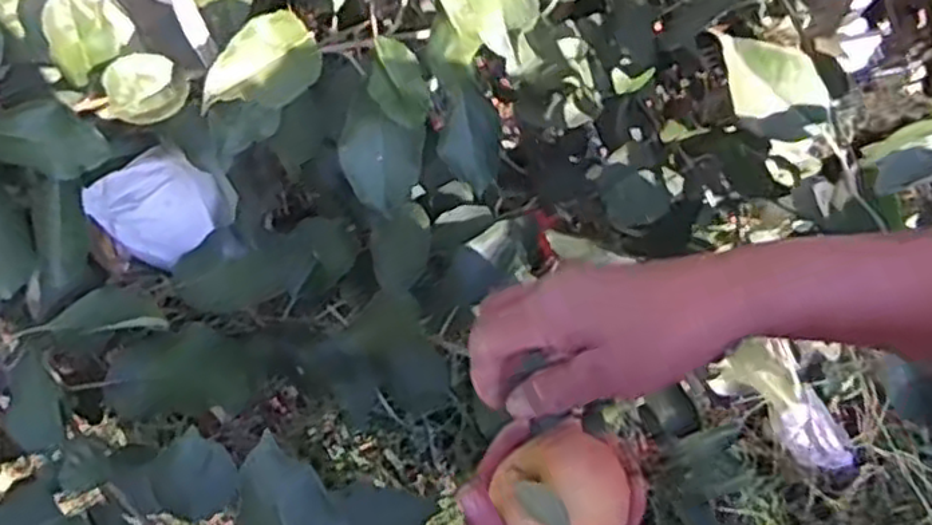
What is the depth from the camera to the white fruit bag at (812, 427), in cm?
122.7
